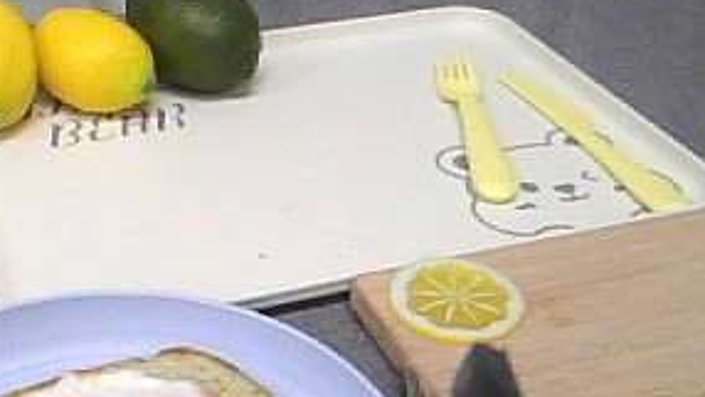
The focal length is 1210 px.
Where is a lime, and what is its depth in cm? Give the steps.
Location: (195, 16)
Edges: (153, 52), (246, 1)
Apparent size = √((246 - 153)² + (52 - 1)²) = 106 px
Real size ≈ 6.1 cm
Distance from the camera = focal length × real size / apparent size = 1210 × 6.1 / 106 = 69.6 cm
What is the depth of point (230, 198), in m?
0.627
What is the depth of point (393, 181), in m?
0.640
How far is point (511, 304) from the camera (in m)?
0.520
